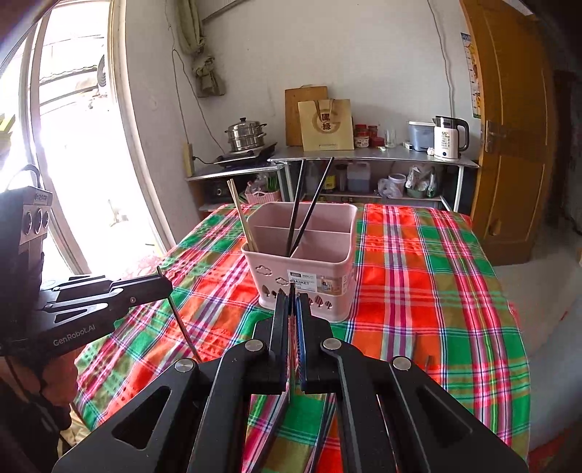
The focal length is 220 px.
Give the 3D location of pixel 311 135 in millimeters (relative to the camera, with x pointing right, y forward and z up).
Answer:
(137, 1232, 654)

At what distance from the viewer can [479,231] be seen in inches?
40.42

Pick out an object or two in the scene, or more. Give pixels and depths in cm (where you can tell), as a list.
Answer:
- pink divided basket (309, 262): 26.2 cm
- metal chopstick (184, 330)

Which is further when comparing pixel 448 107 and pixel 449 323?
pixel 448 107

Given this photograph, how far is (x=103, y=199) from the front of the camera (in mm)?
2745

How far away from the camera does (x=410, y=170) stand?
3.993 feet

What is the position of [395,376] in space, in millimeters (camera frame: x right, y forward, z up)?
(36, 60, -45)

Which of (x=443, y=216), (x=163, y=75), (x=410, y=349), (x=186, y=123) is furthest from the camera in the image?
(x=186, y=123)

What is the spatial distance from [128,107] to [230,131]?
0.72 metres

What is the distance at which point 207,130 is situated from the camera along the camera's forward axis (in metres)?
1.51

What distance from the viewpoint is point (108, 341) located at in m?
0.30

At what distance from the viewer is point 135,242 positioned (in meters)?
2.23

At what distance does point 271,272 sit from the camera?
303mm

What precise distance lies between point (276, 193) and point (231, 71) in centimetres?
110.6

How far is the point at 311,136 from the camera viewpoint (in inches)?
48.64

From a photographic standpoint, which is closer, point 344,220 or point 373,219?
point 344,220

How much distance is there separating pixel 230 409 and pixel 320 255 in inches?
10.43

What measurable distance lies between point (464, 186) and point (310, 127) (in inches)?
38.48
